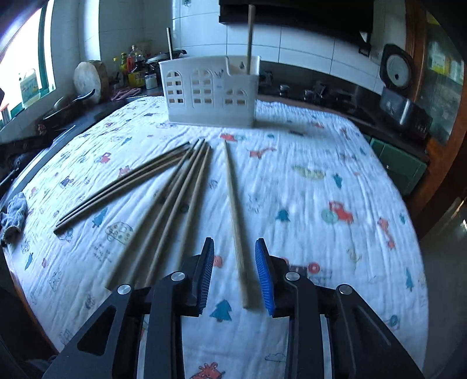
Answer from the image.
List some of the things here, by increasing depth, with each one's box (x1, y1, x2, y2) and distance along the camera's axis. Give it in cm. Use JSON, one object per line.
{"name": "wooden chopstick", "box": [104, 143, 196, 291], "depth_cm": 12.6}
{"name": "wooden chopstick", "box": [125, 140, 205, 285], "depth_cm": 13.2}
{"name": "wooden chopstick", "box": [144, 145, 206, 287], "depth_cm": 13.3}
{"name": "wooden chopstick", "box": [175, 146, 211, 269], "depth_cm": 18.7}
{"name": "wooden chopstick", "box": [59, 142, 189, 223], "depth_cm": 21.6}
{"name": "white plastic basket", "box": [159, 56, 260, 127], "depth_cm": 28.2}
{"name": "gas stove", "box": [259, 81, 375, 126], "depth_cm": 65.5}
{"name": "black rice cooker", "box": [146, 49, 187, 83], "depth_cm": 78.0}

